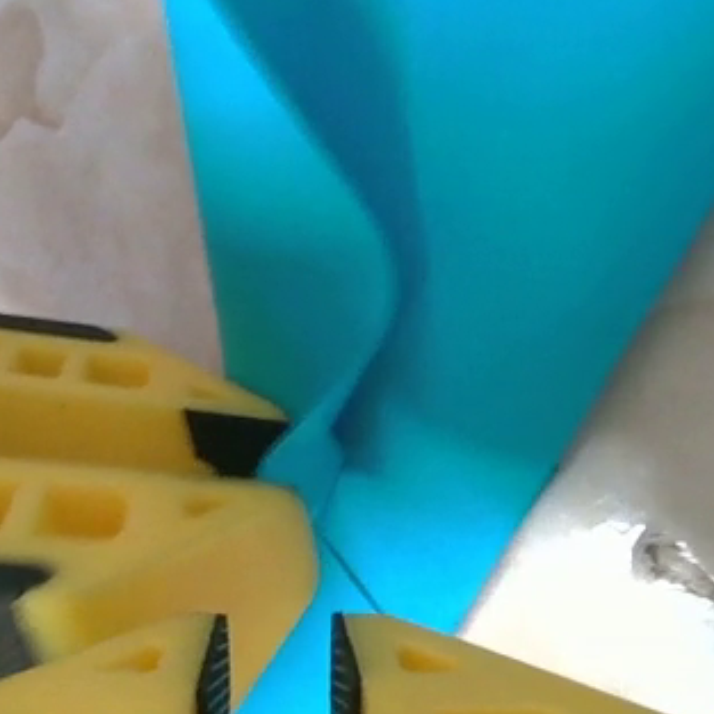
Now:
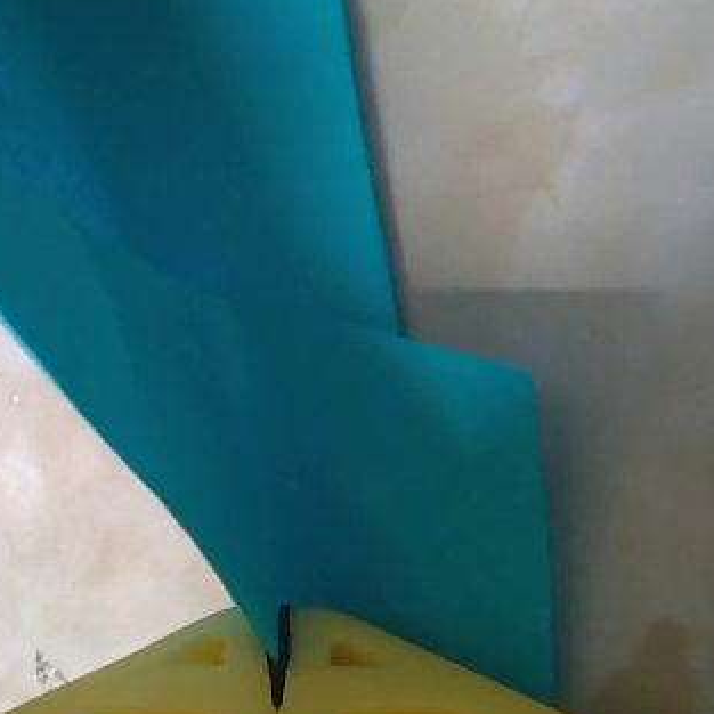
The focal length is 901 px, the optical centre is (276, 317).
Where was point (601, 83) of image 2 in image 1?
out of view
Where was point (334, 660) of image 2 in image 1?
on the gripper
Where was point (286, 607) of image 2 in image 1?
on the gripper
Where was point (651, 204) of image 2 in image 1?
out of view
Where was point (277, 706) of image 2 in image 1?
on the gripper
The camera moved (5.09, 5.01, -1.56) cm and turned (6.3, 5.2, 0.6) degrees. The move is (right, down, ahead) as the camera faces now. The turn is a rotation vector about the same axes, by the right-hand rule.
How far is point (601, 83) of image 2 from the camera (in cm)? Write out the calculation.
Same point in image 1: out of view, so can't triangulate
Depth by eye ≈ 7.5 cm
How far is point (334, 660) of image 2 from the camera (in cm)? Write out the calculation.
Same point in image 1: it moves with the camera, so can't triangulate
Depth by eye ≈ 8.0 cm
